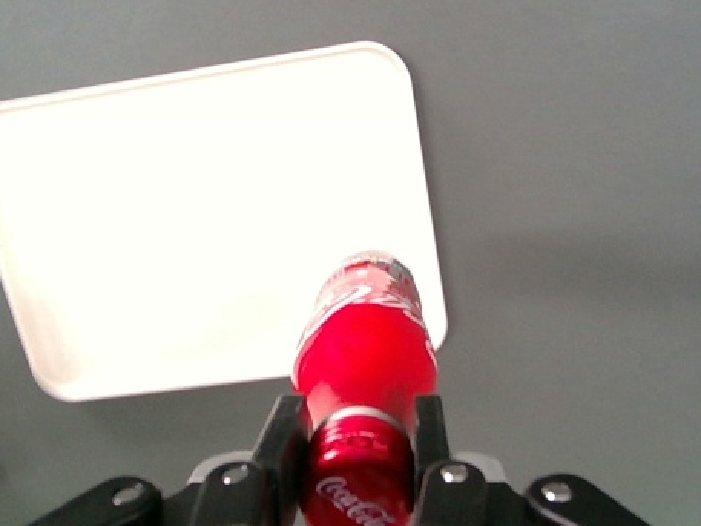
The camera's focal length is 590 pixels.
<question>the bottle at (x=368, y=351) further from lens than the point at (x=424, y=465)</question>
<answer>yes</answer>
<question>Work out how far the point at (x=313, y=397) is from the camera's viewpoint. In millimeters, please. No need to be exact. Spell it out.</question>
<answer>one hundred seventy millimetres</answer>
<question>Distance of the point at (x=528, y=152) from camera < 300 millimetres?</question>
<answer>no</answer>
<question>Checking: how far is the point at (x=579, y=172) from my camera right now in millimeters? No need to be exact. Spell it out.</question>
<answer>four hundred sixty-five millimetres</answer>
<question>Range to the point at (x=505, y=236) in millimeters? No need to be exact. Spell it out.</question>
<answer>four hundred eighty-seven millimetres</answer>
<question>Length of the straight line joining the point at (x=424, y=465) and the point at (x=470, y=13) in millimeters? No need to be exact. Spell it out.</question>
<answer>four hundred millimetres</answer>
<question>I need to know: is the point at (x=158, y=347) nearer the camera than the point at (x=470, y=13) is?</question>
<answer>no</answer>
